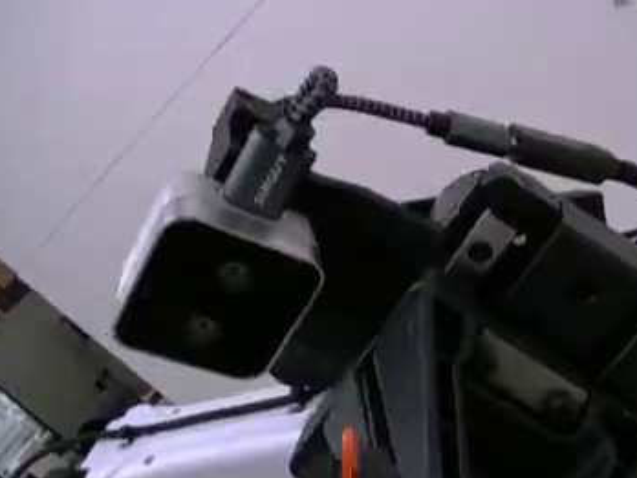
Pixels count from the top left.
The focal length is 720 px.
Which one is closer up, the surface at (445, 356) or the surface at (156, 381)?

Pretty sure it's the surface at (445, 356).

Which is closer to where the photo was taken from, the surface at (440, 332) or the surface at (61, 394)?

That's the surface at (440, 332).

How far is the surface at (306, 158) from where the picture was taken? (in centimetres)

About 17.4 centimetres.

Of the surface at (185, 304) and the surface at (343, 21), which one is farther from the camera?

The surface at (343, 21) lies farther out.

